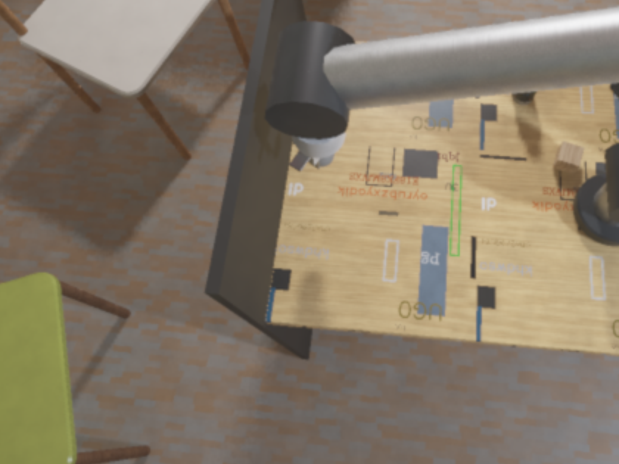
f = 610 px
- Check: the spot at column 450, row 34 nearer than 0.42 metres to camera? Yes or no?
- no
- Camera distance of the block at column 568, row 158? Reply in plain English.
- The block at column 568, row 158 is at a depth of 1.12 metres.
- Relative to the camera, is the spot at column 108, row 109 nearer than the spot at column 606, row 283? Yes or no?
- no
